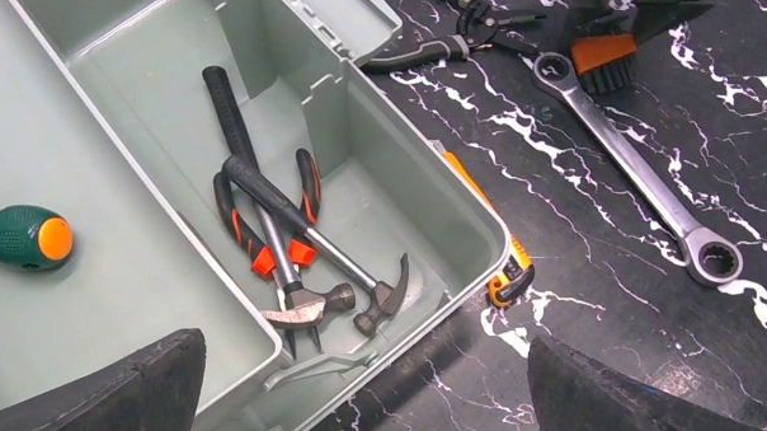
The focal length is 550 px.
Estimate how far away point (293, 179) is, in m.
0.443
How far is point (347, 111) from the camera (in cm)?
38.7
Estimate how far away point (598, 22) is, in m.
0.416
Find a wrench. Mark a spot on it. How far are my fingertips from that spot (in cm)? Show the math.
Where the fingertips would meet: pixel (363, 344), depth ≈ 14.9 cm
Wrench: pixel (713, 257), depth ≈ 41.0 cm
Ahead = object depth - fingertip depth = 41.0 - 14.9 = 26.1 cm
Right of the fingertips ≈ 25.9 cm
Down from the fingertips ≈ -3.4 cm
Distance = sqrt(ahead^2 + right^2 + down^2) = sqrt(26.1^2 + 25.9^2 + (-3.4)^2) = 36.9 cm
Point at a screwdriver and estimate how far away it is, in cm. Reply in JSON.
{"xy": [17, 235], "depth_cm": 27.7}
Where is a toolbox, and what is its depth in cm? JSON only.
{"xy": [24, 89], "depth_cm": 33.2}
